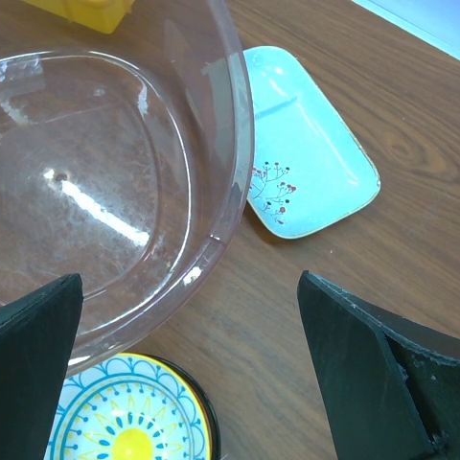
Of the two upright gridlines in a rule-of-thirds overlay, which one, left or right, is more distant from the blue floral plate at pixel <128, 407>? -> Right.
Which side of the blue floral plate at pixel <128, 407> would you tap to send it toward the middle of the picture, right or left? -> Left.
